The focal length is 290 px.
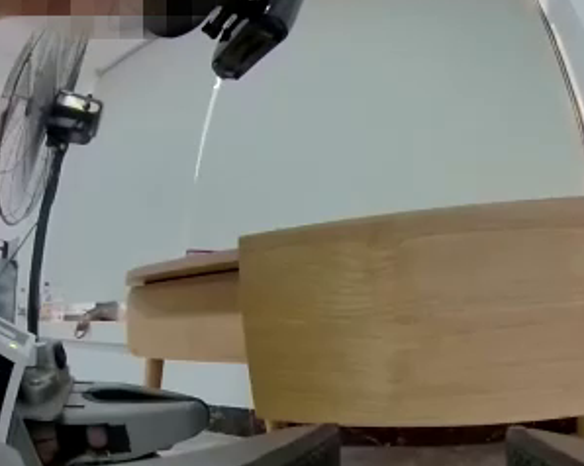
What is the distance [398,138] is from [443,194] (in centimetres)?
30.7

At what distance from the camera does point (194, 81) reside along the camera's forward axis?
73.01 inches

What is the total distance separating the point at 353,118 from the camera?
48.65 inches

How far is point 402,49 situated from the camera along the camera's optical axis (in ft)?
4.096

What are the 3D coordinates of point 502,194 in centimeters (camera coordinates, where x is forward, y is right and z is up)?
(86.8, 72.4, 16.7)

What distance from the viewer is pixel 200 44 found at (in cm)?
199.7

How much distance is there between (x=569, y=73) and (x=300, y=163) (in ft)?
4.160

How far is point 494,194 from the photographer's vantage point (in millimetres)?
882

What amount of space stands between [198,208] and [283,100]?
2.071 feet

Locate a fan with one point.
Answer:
(40,118)

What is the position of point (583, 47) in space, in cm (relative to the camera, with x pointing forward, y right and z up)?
(72.6, 104.7, 84.9)

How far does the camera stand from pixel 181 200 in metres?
1.566

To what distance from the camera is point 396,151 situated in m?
1.101

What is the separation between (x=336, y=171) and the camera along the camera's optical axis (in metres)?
1.196

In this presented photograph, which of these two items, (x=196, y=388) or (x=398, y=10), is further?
(x=398, y=10)

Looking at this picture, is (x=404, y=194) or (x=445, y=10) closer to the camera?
(x=404, y=194)

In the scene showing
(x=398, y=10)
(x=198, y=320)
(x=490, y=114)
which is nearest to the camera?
(x=198, y=320)

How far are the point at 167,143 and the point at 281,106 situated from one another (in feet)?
2.386
